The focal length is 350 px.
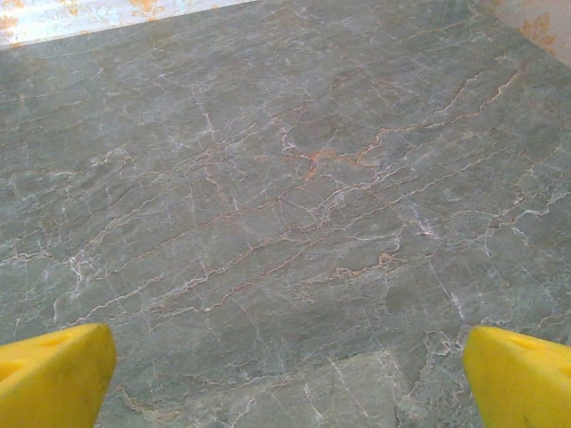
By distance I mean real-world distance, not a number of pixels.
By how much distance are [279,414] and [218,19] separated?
367mm

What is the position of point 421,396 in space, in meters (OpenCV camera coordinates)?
(0.052, 0.073, 0.136)

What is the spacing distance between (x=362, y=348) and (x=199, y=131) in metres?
0.181

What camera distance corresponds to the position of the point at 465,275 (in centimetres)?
16.6

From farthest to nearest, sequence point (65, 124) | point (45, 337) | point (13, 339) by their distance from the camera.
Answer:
point (65, 124), point (13, 339), point (45, 337)

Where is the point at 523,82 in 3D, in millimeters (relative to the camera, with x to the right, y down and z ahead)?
(172, -94, 253)

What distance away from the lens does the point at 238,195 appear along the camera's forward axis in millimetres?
209

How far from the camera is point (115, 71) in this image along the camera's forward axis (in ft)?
1.027

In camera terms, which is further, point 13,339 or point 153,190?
point 153,190

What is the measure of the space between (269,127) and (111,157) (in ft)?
0.367

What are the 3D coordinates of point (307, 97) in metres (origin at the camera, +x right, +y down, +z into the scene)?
(0.014, -0.086, 0.264)

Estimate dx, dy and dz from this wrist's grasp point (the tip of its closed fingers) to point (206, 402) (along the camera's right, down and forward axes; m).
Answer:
(-0.034, 0.043, 0.048)

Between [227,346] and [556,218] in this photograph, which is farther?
[556,218]

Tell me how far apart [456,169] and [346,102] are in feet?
0.307

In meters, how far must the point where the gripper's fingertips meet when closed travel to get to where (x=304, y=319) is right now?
0.068

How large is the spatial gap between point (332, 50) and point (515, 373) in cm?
28.9

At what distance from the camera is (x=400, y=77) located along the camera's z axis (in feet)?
0.886

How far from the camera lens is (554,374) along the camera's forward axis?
2.59 inches

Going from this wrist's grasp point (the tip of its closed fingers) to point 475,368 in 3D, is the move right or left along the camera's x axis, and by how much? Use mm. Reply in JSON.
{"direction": "right", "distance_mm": 48}

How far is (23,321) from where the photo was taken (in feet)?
0.556

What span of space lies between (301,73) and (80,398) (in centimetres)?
26.4

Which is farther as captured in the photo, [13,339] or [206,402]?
[13,339]

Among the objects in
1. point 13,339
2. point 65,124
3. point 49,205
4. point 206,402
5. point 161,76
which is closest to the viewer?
point 206,402

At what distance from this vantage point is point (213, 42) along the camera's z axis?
0.332 metres

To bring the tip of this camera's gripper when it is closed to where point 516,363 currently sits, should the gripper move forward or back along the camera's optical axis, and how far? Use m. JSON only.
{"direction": "back", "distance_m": 0.020}

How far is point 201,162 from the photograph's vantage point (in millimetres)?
229

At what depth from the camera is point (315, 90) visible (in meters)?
0.269
